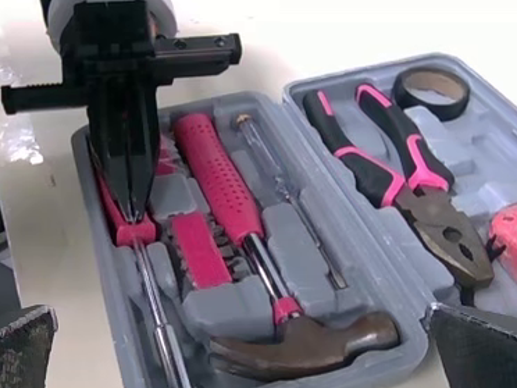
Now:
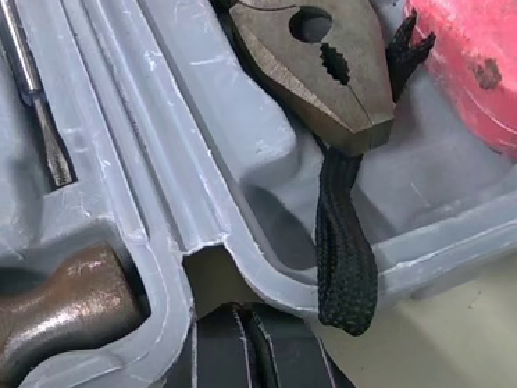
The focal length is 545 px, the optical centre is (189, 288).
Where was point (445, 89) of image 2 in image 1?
[509, 269]
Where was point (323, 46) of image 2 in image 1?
[459, 244]
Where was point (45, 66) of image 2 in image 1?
[328, 235]
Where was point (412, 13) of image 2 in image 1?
[493, 236]
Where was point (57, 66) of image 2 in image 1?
[336, 236]
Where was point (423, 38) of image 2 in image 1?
[499, 246]
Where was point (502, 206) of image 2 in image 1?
out of view
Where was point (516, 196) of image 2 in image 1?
out of view
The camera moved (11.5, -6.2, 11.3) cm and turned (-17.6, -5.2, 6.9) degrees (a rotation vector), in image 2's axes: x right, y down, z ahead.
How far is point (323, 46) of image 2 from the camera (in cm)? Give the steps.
Match in image 1: (459, 244)
Lens distortion: small
Without the rotation = (459, 244) rotated by (17.6, 5.2, -6.9) degrees = (533, 16)
Disparity in x = 533 − 323 = 210 px
Pixels from centre = 533 − 189 = 344 px
Depth = (focal length × move right − pixels from centre × move ahead) ÷ disparity = (545 × 11.5 − 344 × 11.3) ÷ 210 = (6267.5 − 3887.2) ÷ 210 = 2380.3 ÷ 210 = 11.3 cm
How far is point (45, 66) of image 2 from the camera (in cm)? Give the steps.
Match in image 1: (328, 235)
Lens distortion: small
Without the rotation = (328, 235) rotated by (17.6, 5.2, -6.9) degrees = (378, 28)
Disparity in x = 378 − 45 = 333 px
Pixels from centre = 378 − 189 = 189 px
Depth = (focal length × move right − pixels from centre × move ahead) ÷ disparity = (545 × 11.5 − 189 × 11.3) ÷ 333 = (6267.5 − 2135.7) ÷ 333 = 4131.8 ÷ 333 = 12.4 cm
